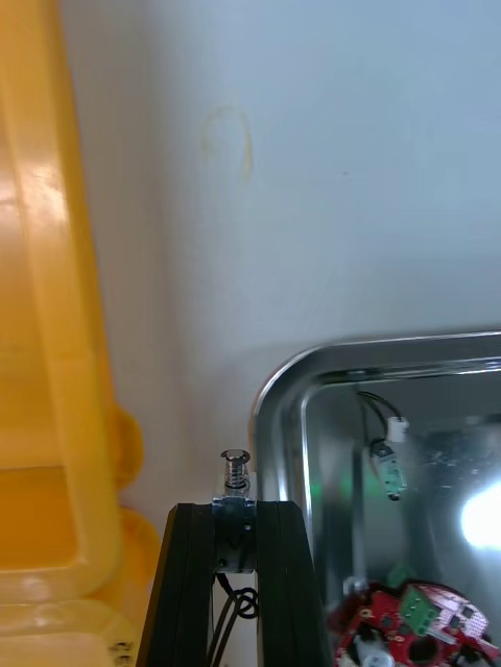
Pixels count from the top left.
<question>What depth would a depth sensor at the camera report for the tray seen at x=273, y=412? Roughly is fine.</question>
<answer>Roughly 0.18 m from the viewpoint.</answer>
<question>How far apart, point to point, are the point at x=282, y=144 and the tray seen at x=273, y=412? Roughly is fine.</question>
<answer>Around 0.12 m.</answer>
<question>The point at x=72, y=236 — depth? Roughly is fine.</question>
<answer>I'd estimate 0.13 m.</answer>
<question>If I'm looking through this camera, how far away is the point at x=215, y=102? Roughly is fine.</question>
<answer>Estimated at 0.18 m.</answer>
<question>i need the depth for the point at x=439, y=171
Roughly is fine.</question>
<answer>Looks like 0.19 m.</answer>
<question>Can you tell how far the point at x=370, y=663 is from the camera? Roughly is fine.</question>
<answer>Roughly 0.21 m.</answer>
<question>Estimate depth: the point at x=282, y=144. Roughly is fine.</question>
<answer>0.19 m from the camera.</answer>
